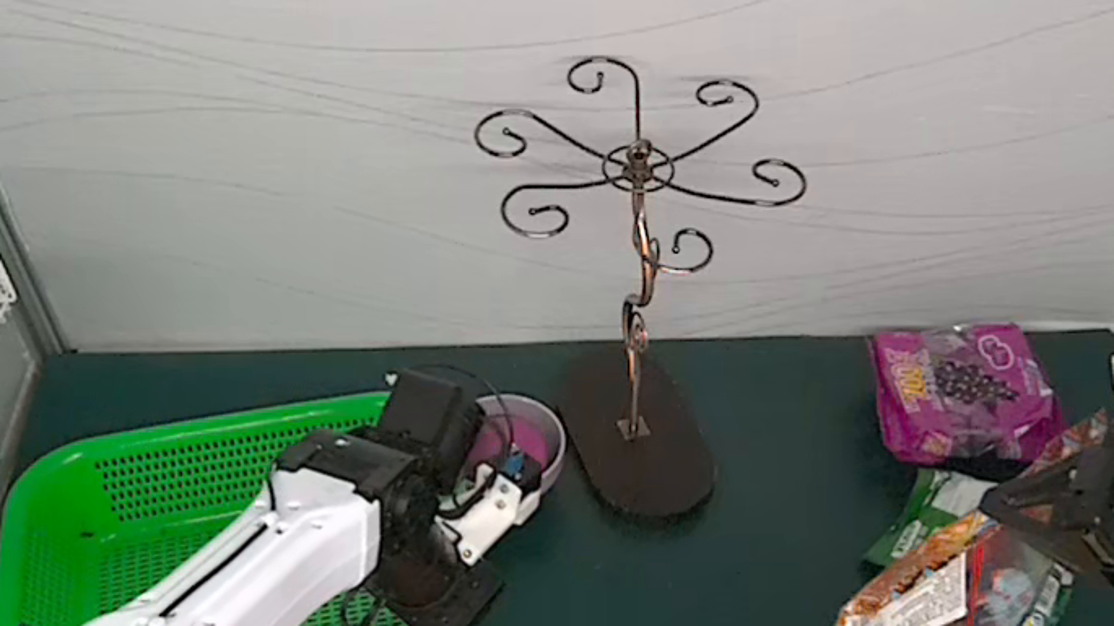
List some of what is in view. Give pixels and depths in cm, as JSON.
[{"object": "metal jewelry tree stand", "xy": [638, 428], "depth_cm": 114.5}]
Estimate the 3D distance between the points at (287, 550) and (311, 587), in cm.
2.5
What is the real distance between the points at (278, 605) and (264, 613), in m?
0.009
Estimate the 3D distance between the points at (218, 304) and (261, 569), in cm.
74.2
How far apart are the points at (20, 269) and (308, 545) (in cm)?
72.0
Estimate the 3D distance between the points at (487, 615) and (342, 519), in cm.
21.5
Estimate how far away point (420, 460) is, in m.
0.687
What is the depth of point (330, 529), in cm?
62.4
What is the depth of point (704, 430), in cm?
114.6
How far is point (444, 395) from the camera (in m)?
0.757
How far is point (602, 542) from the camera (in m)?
1.118
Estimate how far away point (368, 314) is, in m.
1.256
